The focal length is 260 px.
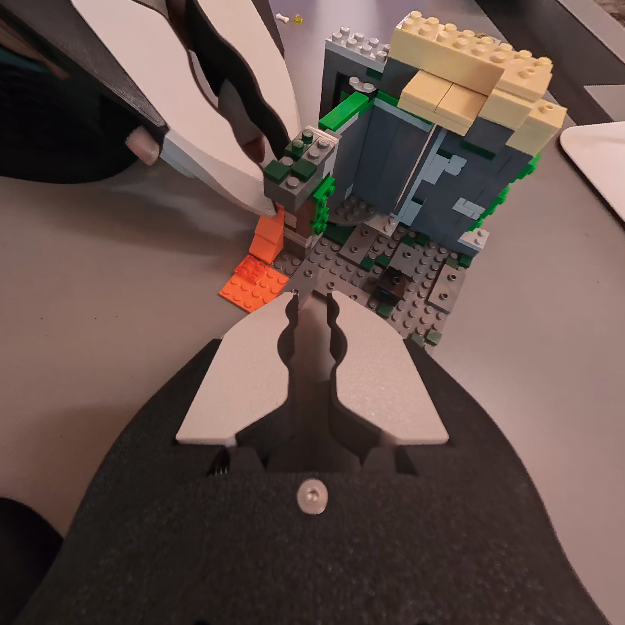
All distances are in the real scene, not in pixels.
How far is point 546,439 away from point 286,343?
0.518 feet

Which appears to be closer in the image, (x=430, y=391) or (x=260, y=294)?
(x=430, y=391)

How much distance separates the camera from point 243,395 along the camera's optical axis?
7.4 cm

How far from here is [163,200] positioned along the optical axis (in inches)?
7.36

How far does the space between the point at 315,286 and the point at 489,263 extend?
0.420 ft

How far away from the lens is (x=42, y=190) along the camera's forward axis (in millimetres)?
182

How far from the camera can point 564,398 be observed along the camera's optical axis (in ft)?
0.508

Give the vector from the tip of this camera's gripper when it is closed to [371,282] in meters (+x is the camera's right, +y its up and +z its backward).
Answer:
(0.038, 0.011, -0.024)

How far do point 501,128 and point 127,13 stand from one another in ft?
0.478

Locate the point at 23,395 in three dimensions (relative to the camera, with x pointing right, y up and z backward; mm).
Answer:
(-147, -42, -133)

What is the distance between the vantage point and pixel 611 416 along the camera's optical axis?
0.153 meters

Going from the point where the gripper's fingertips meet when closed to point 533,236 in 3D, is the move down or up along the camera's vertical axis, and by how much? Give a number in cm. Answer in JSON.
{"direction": "up", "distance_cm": 5.0}

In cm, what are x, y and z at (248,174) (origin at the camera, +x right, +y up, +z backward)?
(-3.0, 6.4, -12.2)

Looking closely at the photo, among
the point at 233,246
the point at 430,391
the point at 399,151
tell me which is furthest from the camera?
the point at 233,246

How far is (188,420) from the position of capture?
67 millimetres

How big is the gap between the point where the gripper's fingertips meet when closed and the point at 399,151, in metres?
0.095

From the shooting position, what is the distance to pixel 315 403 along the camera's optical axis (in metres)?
0.143

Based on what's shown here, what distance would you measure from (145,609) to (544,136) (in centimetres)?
18.4

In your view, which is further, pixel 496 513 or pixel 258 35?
pixel 258 35

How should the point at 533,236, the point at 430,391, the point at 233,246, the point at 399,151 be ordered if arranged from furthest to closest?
1. the point at 533,236
2. the point at 233,246
3. the point at 399,151
4. the point at 430,391

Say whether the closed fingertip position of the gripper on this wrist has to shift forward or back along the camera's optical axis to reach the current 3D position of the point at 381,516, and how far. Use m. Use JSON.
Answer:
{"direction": "back", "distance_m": 0.097}

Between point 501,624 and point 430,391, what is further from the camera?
point 430,391

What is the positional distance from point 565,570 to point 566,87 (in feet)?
1.459

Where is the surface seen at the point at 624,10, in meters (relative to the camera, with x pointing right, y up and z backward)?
(2.568, 2.485, -2.160)

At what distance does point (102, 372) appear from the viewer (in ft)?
0.461

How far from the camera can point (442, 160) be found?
140mm

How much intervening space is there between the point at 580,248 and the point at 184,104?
0.275 m
